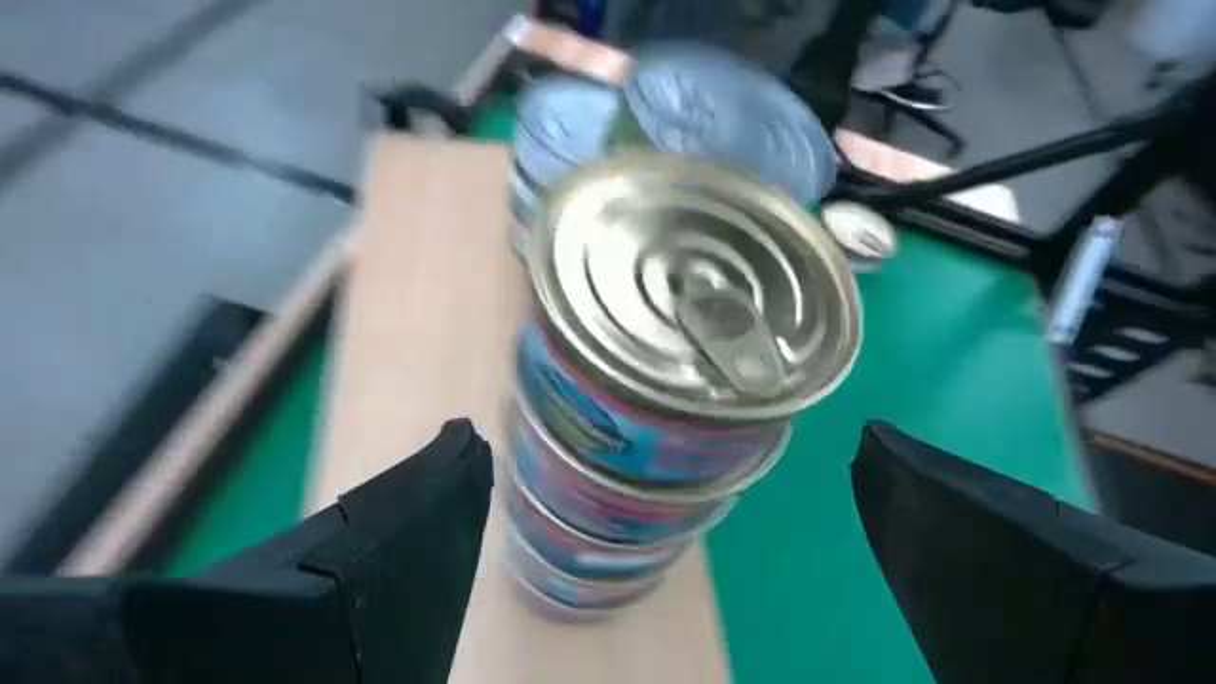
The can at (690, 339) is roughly 8 cm across.
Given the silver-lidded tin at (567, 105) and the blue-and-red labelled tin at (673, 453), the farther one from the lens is the silver-lidded tin.
